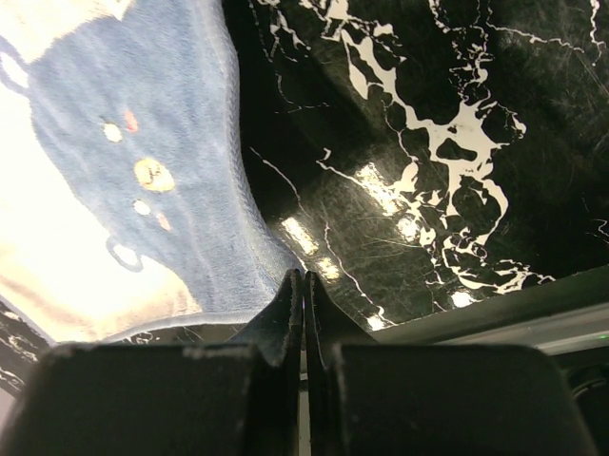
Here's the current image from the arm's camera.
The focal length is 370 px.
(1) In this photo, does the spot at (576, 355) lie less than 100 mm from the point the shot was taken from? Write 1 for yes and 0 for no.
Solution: 0
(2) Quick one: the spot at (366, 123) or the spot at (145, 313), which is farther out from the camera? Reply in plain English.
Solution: the spot at (145, 313)
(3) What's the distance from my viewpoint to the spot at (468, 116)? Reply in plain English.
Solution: Somewhere near 162 mm.
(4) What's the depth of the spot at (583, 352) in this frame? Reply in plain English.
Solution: It's about 211 mm away.
